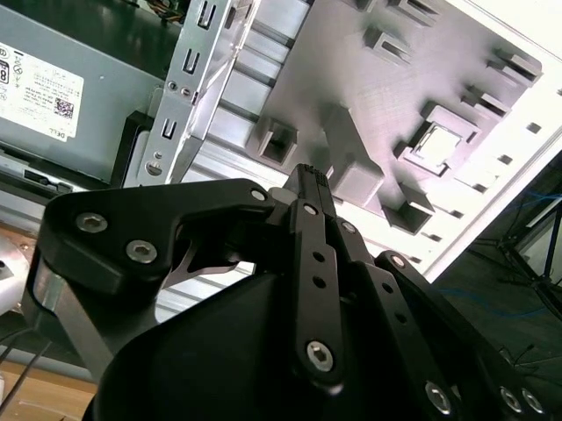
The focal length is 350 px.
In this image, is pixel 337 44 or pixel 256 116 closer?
pixel 337 44

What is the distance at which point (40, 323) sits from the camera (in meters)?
0.08

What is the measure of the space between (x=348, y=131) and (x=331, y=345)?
243 mm

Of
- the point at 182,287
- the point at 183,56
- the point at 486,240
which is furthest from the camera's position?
the point at 486,240

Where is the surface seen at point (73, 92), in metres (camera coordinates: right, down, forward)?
(-0.114, -0.064, 0.190)

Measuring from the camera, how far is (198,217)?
9.5 cm

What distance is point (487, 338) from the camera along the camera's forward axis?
1.80m

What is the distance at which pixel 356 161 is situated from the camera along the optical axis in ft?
0.74

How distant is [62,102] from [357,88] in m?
0.25

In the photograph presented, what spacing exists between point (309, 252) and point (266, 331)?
0.095ft

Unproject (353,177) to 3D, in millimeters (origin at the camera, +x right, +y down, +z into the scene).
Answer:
(48, -20, 229)

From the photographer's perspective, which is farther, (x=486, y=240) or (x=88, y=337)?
(x=486, y=240)

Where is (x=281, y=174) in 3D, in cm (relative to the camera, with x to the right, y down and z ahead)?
(0.1, -3.8, 39.3)

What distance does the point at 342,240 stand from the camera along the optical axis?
0.389 ft

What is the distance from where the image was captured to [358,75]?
1.074ft

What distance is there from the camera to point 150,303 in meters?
0.08

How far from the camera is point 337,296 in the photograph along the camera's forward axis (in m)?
0.08

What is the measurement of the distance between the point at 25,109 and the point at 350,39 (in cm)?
25.7

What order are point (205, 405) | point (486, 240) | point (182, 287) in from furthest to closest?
1. point (486, 240)
2. point (182, 287)
3. point (205, 405)

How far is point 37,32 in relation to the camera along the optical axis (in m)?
0.17

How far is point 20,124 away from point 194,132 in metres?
0.17

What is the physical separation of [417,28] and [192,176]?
0.885 feet

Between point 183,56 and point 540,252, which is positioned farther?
point 540,252
